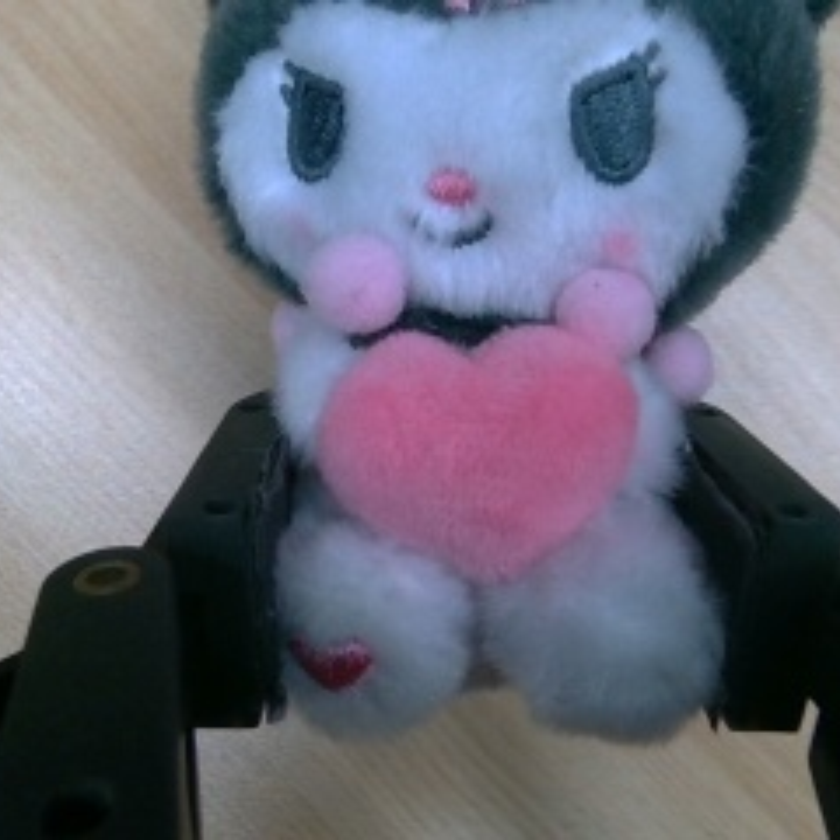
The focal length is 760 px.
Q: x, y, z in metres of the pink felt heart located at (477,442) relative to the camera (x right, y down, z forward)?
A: (0.006, 0.002, 0.063)
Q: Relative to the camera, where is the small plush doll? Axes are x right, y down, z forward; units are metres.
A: (0.009, -0.022, 0.068)
